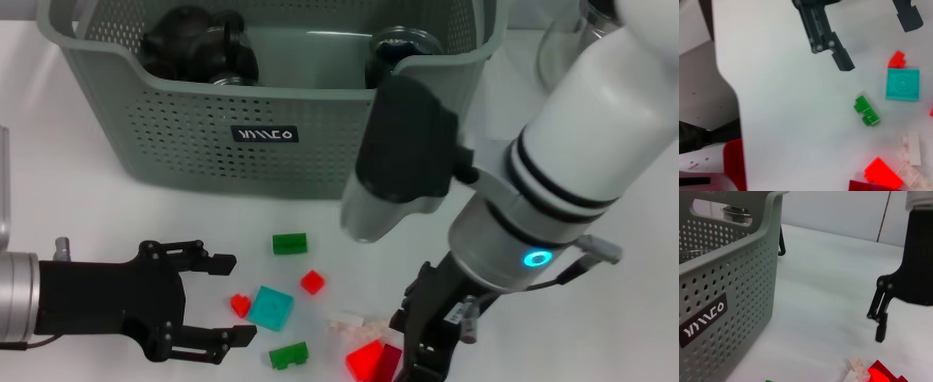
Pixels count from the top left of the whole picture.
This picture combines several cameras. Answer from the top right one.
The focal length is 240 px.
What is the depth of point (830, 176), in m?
0.243
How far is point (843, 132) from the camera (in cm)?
25.3
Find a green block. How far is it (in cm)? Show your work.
Position in the image: (866, 111)
Opposite edges: (857, 98), (875, 125)
Size in the image = √((875 - 857)² + (125 - 98)²) = 32 px
Real size ≈ 3.2 cm
Depth = focal length · real size / size in the image = 240 · 3.2 / 32 = 24.0 cm
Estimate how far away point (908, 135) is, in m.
0.232
